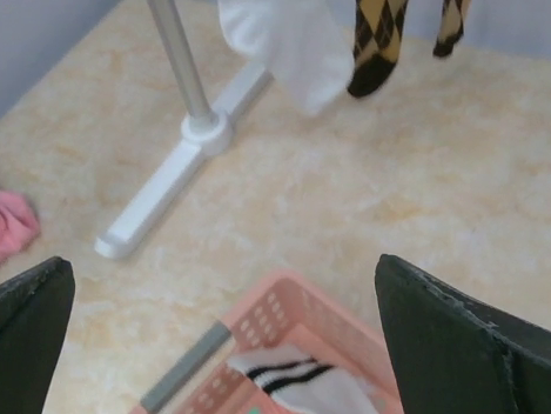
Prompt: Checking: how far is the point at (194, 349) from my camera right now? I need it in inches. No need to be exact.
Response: The z-distance from the camera to the point at (194, 349) is 14 inches.

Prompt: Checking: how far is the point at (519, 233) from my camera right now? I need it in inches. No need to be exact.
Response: The z-distance from the camera to the point at (519, 233) is 18 inches.

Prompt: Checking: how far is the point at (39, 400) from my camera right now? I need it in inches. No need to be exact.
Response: The z-distance from the camera to the point at (39, 400) is 5 inches.

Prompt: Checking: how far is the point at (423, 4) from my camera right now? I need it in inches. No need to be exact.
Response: The z-distance from the camera to the point at (423, 4) is 24 inches.

